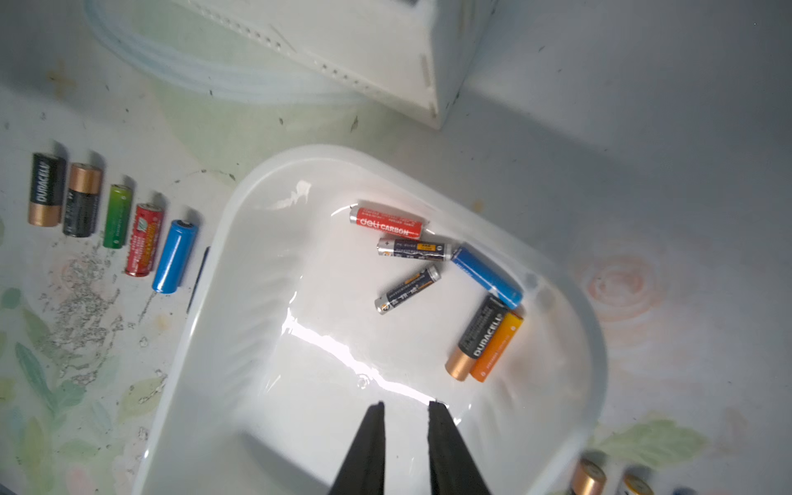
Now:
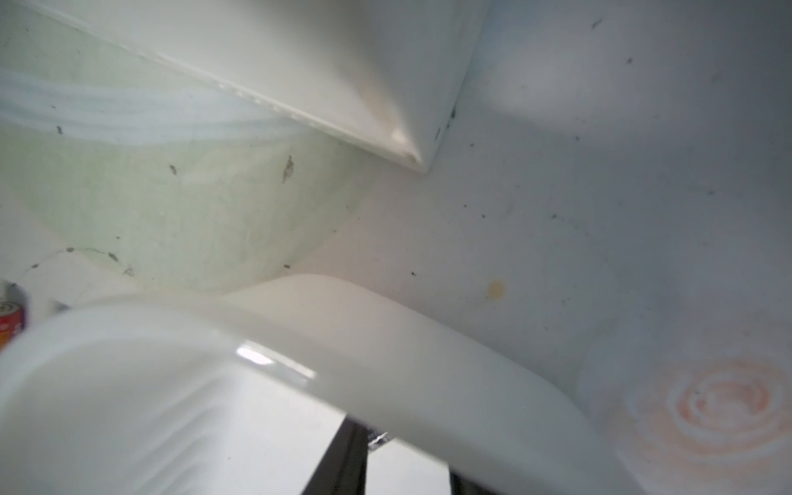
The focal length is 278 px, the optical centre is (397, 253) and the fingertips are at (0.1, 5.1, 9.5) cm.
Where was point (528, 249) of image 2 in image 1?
[498, 181]
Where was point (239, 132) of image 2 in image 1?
[326, 99]
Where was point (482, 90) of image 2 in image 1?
[475, 83]
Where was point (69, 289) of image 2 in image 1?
[198, 198]
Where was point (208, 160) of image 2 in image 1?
[304, 116]
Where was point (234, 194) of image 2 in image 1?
[318, 138]
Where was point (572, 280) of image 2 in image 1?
[523, 202]
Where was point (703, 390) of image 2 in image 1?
[603, 277]
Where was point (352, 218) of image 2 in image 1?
[391, 157]
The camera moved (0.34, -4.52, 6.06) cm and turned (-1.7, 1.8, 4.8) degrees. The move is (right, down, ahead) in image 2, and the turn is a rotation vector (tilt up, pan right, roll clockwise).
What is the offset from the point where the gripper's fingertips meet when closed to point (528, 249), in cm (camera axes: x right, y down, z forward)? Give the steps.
Same point in image 1: (498, 181)
Lens distortion: small, but non-square pixels can throw off triangulation
Depth ≈ 9.4 cm
Right of the camera = (x - centre x) * depth / focal length = (528 - 397) * 9.4 / 278 = 4.4 cm
Down from the camera = (y - centre y) * depth / focal length = (249 - 253) * 9.4 / 278 = -0.1 cm
Offset = (right, down, depth) - fingertips = (4.4, -0.1, 9.4) - (0.1, 5.1, 9.5) = (4.3, -5.2, -0.1) cm
Is that point where the fingertips would close? no
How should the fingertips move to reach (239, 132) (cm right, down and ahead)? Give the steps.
Same point in image 1: (326, 99)
Lens distortion: small
Corrected for the turn = (326, 99) rotated by (1.7, -1.8, -4.8) degrees = (302, 94)
Disparity in x = 302 - 239 = 63 px
Pixels from centre = 302 - 397 = -95 px
Depth = (focal length * move right - pixels from centre * move ahead) / disparity = (278 * 0.34 - (-95) * 6.06) / 63 = (94.52 - (-575.7)) / 63 = 670.22 / 63 = 10.6 cm
Right of the camera ≈ -6.1 cm
Down from the camera ≈ -4.3 cm
Offset = (right, down, depth) - fingertips = (-6.1, -4.3, 10.6) - (0.1, 5.1, 9.5) = (-6.2, -9.4, 1.1) cm
Is that point where the fingertips would close? no
